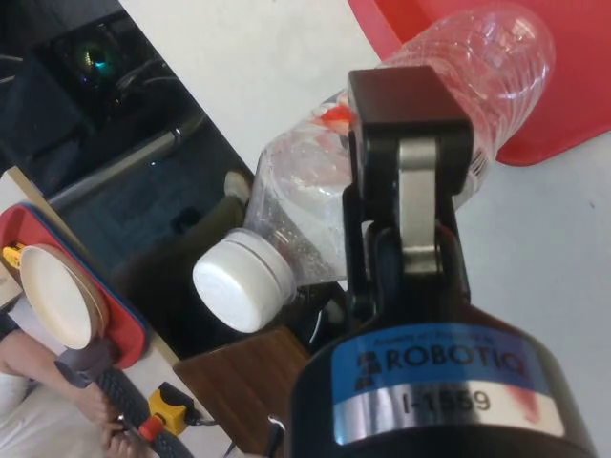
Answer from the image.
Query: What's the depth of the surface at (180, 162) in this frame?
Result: 200 cm
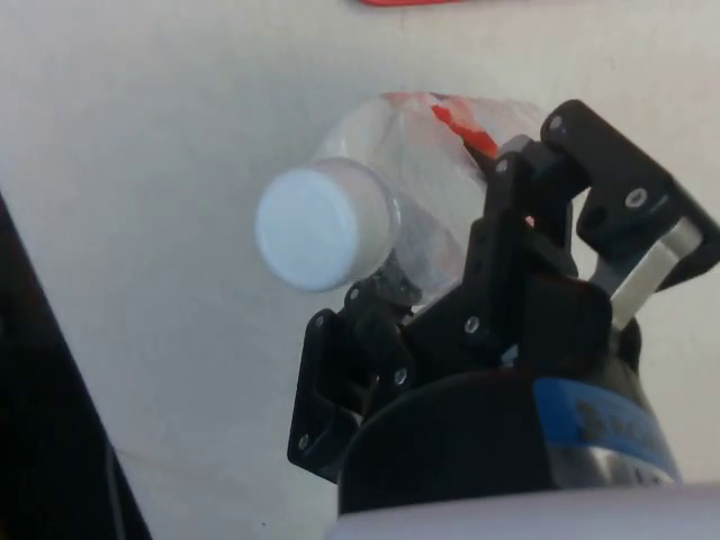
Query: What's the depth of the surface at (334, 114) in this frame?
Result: 44 cm
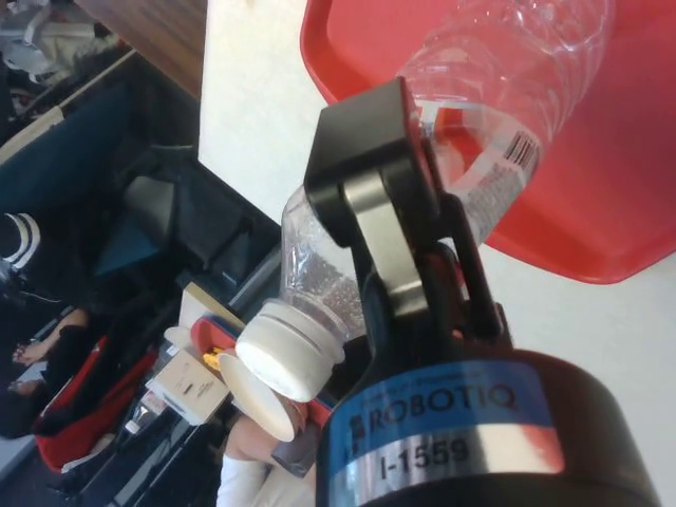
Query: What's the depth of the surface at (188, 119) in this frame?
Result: 235 cm
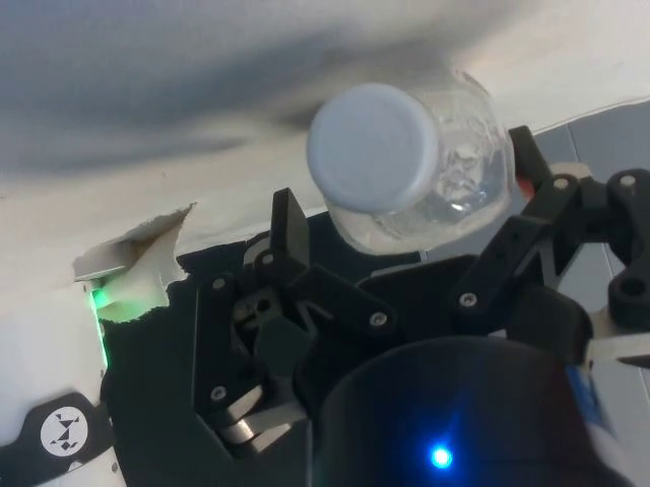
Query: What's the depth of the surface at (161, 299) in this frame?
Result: 54 cm
